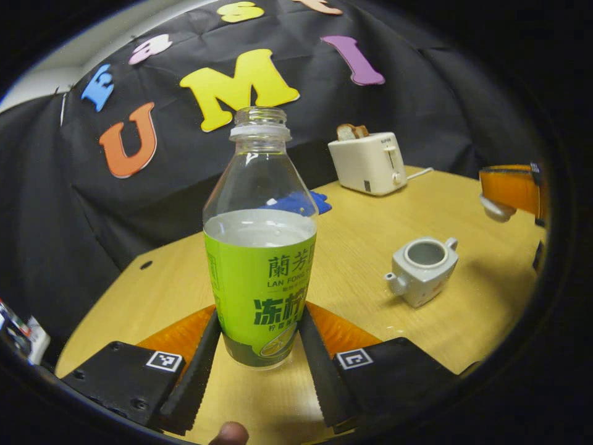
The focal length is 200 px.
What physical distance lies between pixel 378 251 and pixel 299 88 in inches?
21.67

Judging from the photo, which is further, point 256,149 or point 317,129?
point 317,129

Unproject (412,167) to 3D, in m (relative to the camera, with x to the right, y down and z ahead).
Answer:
(0.432, -0.222, 0.601)

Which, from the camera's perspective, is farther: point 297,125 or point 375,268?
point 297,125

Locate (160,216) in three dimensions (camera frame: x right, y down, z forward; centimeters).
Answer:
(-46.2, -2.6, 56.3)

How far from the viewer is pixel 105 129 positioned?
41.6 cm

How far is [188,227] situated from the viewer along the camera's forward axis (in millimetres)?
599

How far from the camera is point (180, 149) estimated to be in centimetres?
49.9

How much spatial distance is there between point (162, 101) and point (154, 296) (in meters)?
0.70

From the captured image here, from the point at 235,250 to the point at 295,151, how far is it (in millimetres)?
524

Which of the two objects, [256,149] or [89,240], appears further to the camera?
[89,240]

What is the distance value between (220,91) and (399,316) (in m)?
0.71

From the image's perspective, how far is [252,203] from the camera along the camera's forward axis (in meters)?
0.09

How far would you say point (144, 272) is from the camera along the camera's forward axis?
0.41 m

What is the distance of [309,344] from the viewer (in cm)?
9.4

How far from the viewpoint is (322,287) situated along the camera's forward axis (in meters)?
0.24

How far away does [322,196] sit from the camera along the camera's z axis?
0.54 m
